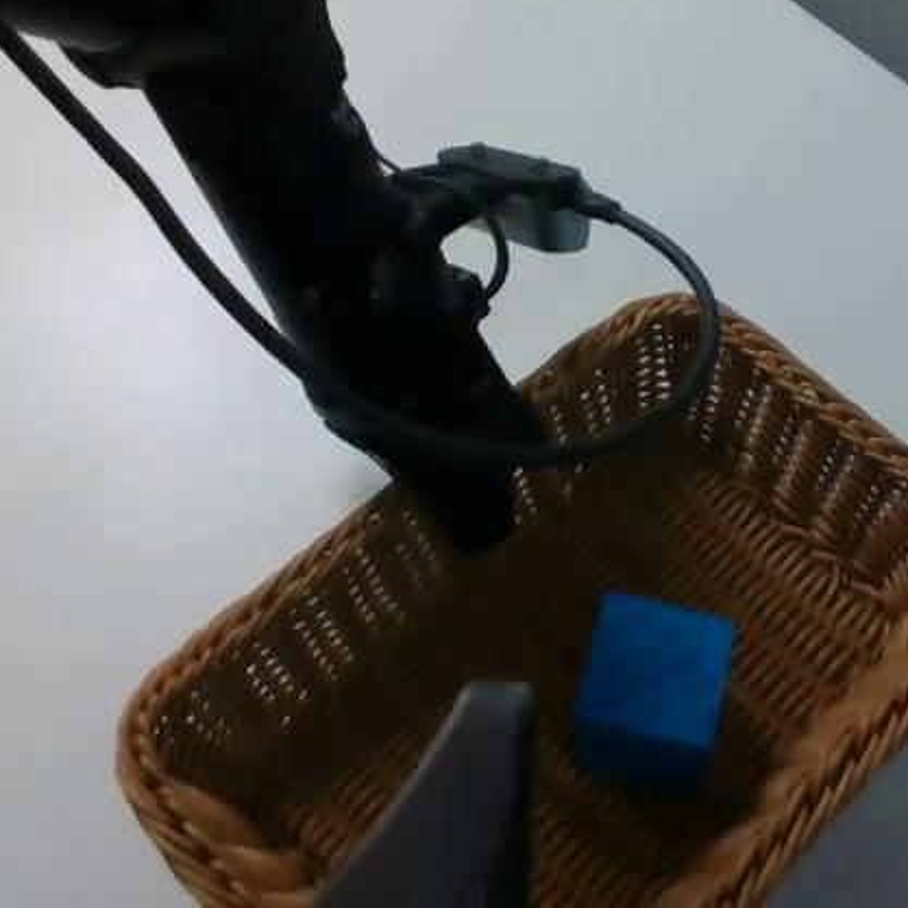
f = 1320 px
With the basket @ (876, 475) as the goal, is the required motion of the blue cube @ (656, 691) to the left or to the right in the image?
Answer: Right
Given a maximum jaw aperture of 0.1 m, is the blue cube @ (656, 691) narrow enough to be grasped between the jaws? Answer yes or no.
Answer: Yes
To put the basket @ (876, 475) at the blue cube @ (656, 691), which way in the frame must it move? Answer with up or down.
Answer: Down
